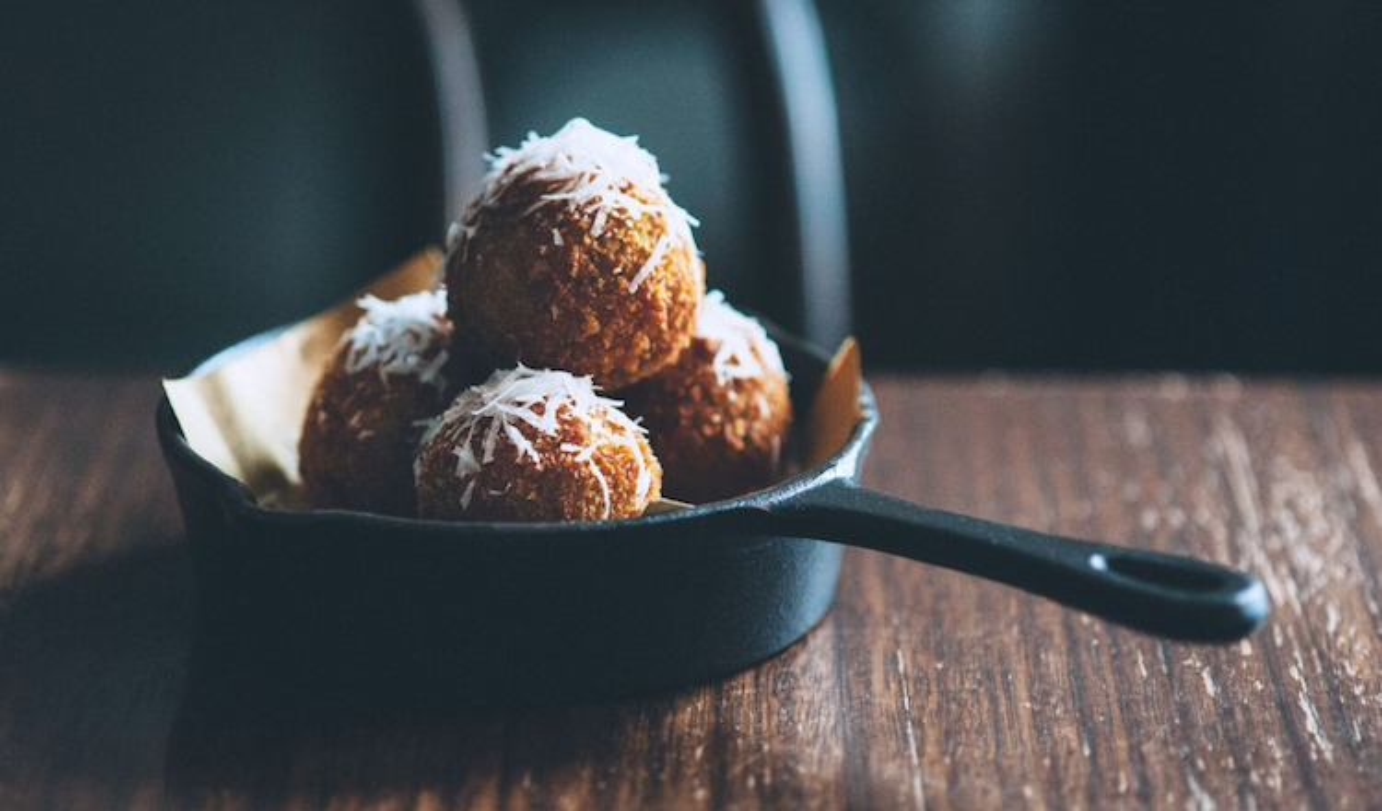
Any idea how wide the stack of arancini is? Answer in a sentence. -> Edge to edge, the stack of arancini spans 96 mm.
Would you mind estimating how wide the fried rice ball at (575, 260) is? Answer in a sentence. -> Width-wise, the fried rice ball at (575, 260) comes in at 54 mm.
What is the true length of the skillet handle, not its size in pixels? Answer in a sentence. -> The estimated length of the skillet handle is 94 mm.
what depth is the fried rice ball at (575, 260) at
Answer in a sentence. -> Measured from the camera, the fried rice ball at (575, 260) is 467 mm away.
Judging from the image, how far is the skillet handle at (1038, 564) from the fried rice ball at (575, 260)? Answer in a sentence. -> The skillet handle at (1038, 564) and the fried rice ball at (575, 260) sit about 121 mm from each other.
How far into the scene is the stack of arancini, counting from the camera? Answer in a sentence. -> From where the picture was taken, the stack of arancini is about 472 mm away.
